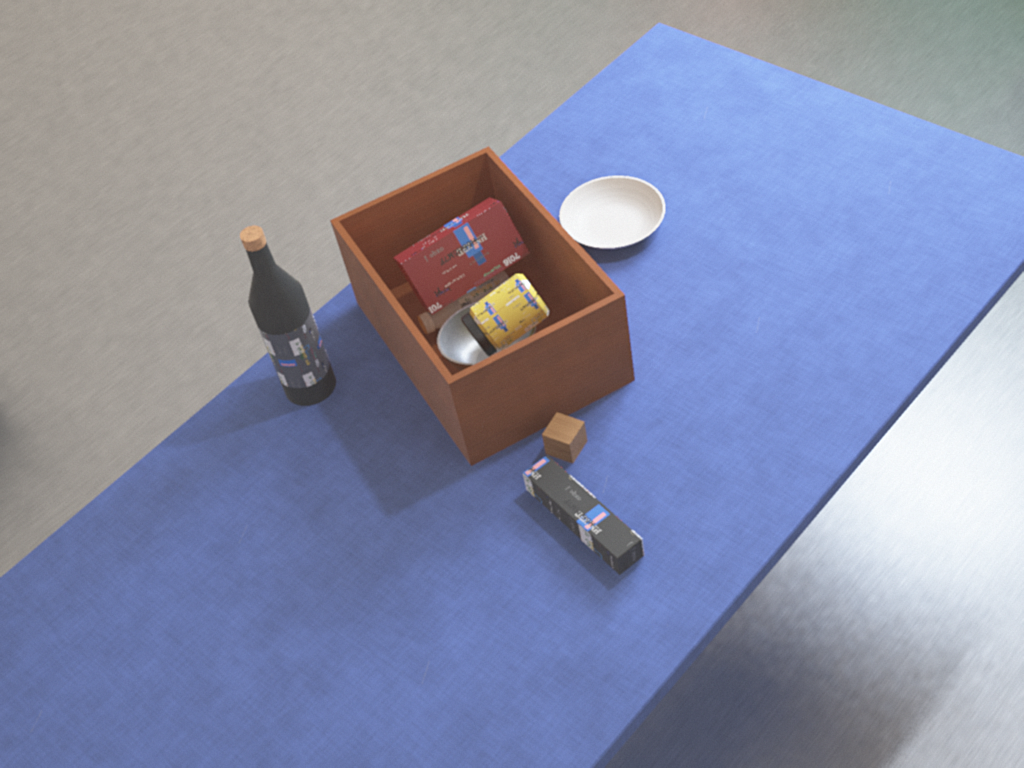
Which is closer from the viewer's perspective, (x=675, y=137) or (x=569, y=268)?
(x=569, y=268)

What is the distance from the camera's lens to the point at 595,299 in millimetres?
1861

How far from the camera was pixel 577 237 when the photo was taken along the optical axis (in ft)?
6.826

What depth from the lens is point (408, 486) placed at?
6.025ft

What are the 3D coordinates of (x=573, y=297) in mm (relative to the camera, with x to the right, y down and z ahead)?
(87, -123, 1947)

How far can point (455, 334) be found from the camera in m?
1.919

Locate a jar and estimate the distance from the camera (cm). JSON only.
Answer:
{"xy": [505, 315], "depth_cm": 180.8}

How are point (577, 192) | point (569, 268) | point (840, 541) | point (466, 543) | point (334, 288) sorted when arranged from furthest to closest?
point (334, 288) → point (840, 541) → point (577, 192) → point (569, 268) → point (466, 543)

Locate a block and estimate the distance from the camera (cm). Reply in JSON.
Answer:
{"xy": [564, 437], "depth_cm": 179.9}

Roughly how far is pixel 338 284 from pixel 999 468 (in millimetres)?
1433

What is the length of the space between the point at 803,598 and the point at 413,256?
946 millimetres

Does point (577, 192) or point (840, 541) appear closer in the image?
point (577, 192)

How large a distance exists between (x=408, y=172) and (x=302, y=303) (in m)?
1.470

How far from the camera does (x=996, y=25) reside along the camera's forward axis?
129.78 inches

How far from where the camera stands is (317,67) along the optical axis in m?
3.591

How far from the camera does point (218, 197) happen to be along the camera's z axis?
10.817 ft

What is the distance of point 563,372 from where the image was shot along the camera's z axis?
1.813 m

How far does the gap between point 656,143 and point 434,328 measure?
1.714 feet

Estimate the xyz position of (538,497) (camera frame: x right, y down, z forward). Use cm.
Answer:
(3.4, 14.8, 178.1)
